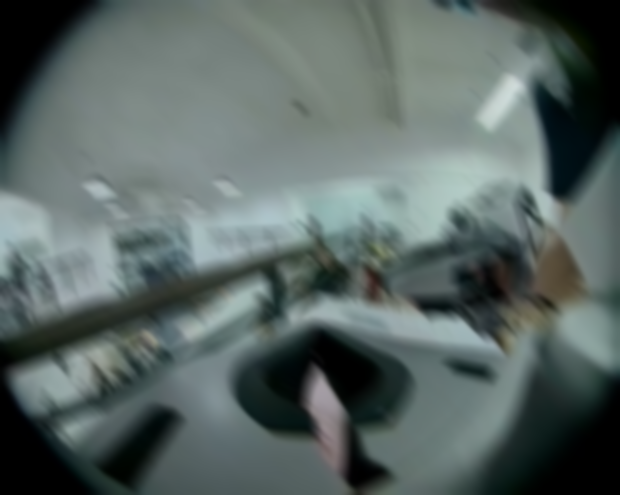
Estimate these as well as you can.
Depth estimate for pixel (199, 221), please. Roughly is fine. 5.9 metres
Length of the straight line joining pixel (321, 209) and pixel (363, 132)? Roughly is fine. 3.1 metres
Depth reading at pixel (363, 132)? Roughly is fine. 2.7 metres
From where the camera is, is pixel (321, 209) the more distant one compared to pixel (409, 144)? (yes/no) yes
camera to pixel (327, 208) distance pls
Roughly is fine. 5.3 metres
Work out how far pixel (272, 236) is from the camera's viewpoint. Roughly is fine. 4.9 metres
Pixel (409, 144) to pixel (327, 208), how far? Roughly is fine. 3.4 metres
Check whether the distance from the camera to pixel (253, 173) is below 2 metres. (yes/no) no
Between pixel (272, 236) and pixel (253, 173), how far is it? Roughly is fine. 2.2 metres
